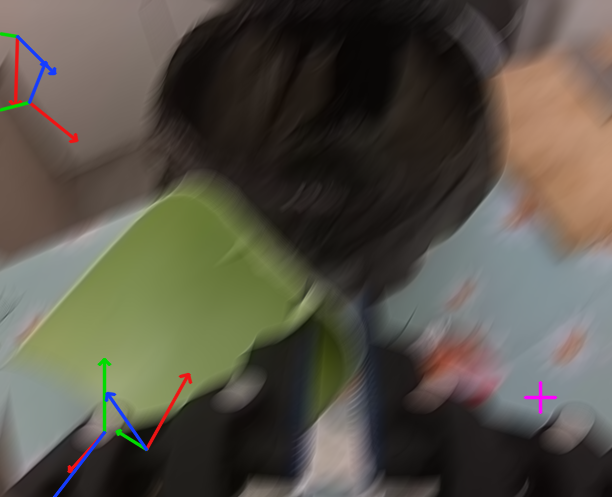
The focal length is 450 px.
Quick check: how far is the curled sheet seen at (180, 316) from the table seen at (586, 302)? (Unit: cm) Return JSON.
{"value_cm": 38.8}
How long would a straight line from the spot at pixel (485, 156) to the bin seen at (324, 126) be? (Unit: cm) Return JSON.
{"value_cm": 22.5}
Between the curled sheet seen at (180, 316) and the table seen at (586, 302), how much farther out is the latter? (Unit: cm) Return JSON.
{"value_cm": 23.6}
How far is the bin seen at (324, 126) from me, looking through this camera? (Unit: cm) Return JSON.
{"value_cm": 46.2}
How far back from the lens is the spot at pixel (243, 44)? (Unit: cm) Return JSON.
{"value_cm": 36.2}
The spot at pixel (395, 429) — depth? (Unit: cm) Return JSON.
{"value_cm": 7.6}
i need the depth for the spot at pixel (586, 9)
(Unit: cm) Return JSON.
{"value_cm": 80.6}
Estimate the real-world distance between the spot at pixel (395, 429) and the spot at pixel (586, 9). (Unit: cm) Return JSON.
{"value_cm": 114.3}
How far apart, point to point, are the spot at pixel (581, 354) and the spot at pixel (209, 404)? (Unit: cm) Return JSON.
{"value_cm": 38.6}
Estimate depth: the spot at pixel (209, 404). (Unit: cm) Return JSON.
{"value_cm": 7.8}
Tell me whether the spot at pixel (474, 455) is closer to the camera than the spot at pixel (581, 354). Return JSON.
{"value": true}
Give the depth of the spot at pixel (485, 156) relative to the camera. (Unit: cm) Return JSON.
{"value_cm": 27.2}
